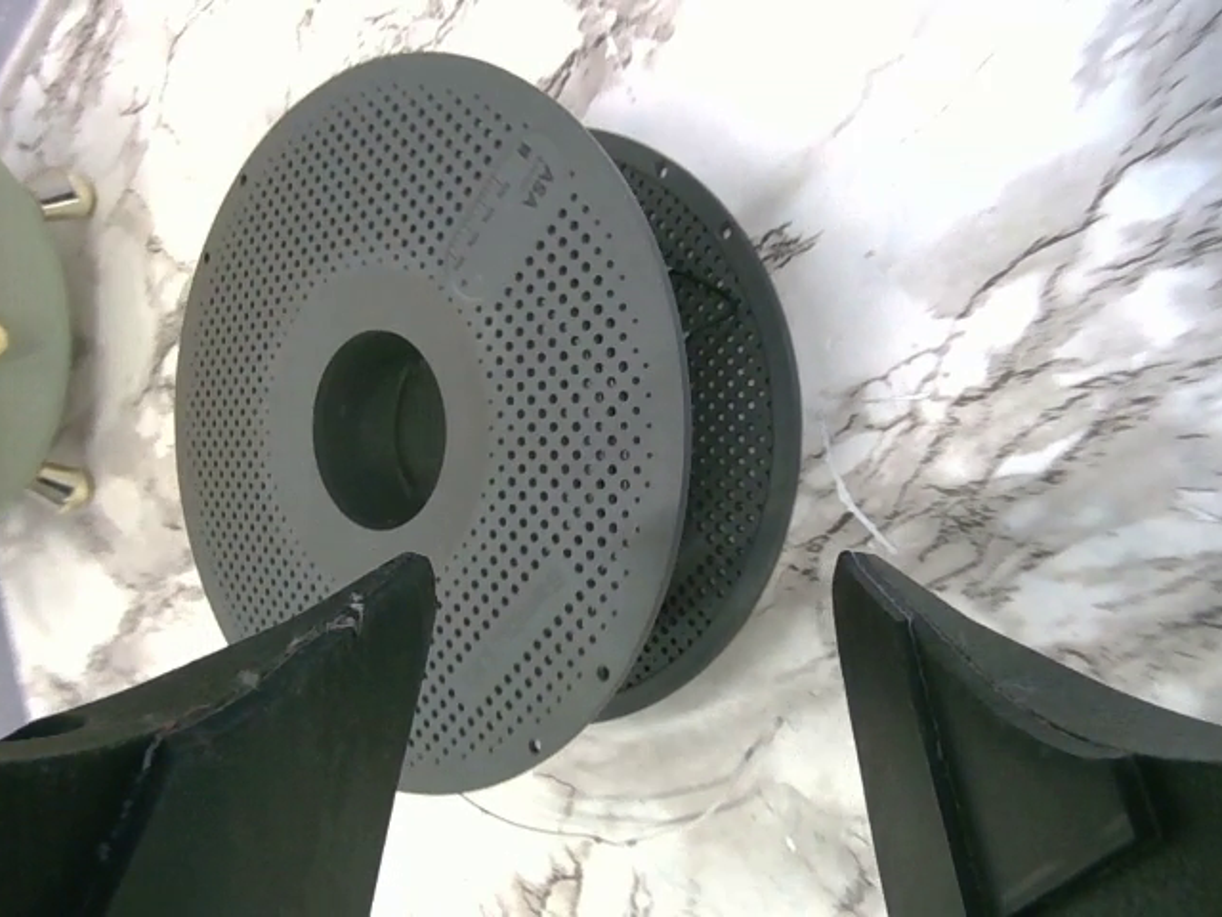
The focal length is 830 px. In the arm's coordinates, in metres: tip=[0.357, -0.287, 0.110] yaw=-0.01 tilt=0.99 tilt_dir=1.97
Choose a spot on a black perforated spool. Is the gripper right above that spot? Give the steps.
Black perforated spool: pixel (734, 325)
Going straight down, the gripper lands at: (820, 536)
Gap right in the picture: about -0.021 m
Gap up in the picture: about 0.059 m
Picture right, in the arm's axes = (cos(yaw), sin(yaw)) = (cos(-0.01), sin(-0.01)) = (1.000, -0.010)
Picture up, in the arm's axes = (-sin(yaw), cos(yaw)) = (0.010, 1.000)
Move = gap right * picture right + gap up * picture up = -0.021 * (1.000, -0.010) + 0.059 * (0.010, 1.000) = (-0.020, 0.059) m
Goal = tip + move = (0.357, -0.287) + (-0.020, 0.059) = (0.337, -0.228) m
Distance to move = sqrt((-0.020)^2 + 0.059^2) = 0.062 m
Lined up (within 0.02 m)? 0.062 >= 0.02, so no
